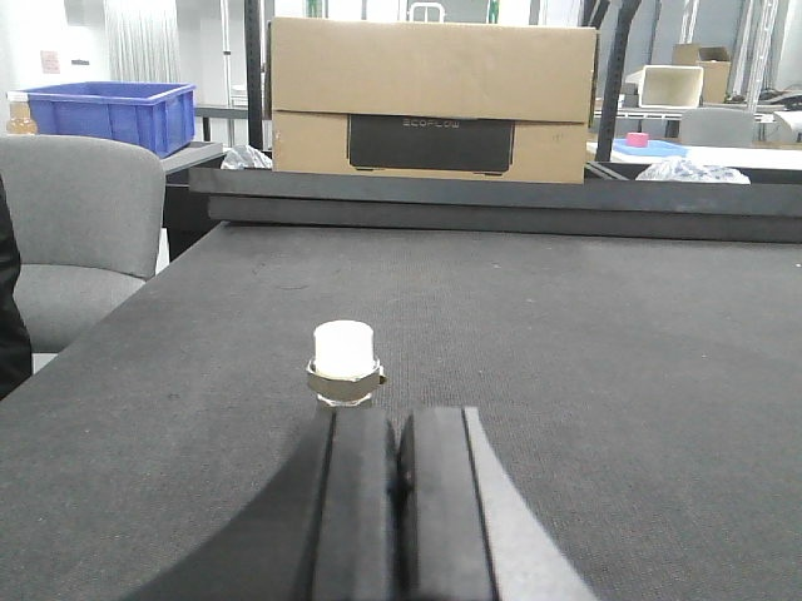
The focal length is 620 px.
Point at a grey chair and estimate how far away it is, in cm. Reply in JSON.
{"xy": [69, 231], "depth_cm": 122.6}
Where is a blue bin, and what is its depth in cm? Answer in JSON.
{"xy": [109, 112], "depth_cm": 147.7}
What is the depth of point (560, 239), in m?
0.903
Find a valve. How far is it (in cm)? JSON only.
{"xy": [342, 364], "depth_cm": 34.6}
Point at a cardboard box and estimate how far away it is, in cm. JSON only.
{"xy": [434, 97], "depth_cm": 92.3}
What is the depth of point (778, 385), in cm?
50.1
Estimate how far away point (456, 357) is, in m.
0.528
